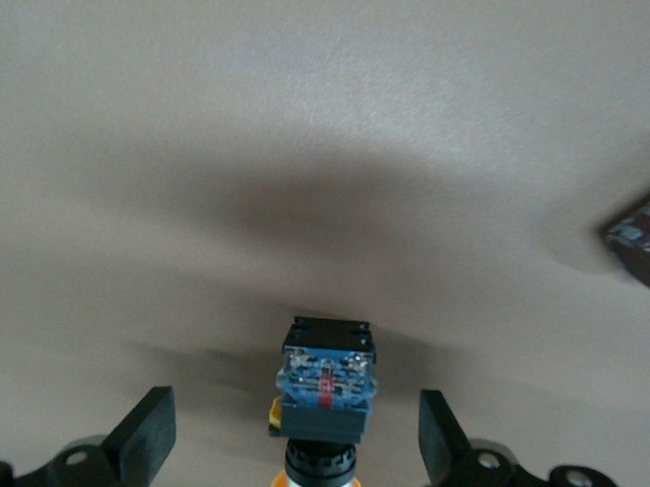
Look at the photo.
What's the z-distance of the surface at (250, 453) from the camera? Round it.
About 0.19 metres from the camera.
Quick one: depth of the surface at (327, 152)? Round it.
About 0.16 metres.
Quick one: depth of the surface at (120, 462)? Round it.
0.11 metres.
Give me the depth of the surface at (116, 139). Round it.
Somewhere near 0.16 metres.
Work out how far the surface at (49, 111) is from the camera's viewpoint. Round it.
0.16 metres.
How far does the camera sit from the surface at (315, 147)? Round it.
The camera is 0.16 metres from the surface at (315, 147).
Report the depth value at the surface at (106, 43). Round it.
That's 0.16 metres.
